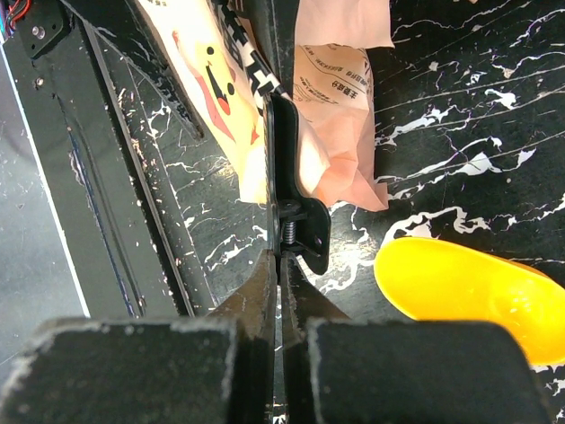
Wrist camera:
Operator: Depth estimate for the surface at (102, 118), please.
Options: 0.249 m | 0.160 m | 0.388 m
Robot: 0.388 m
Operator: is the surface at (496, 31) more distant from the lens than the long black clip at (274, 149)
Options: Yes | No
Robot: Yes
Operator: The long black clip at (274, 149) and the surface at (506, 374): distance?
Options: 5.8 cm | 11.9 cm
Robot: 11.9 cm
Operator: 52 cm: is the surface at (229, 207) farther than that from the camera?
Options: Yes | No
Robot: No
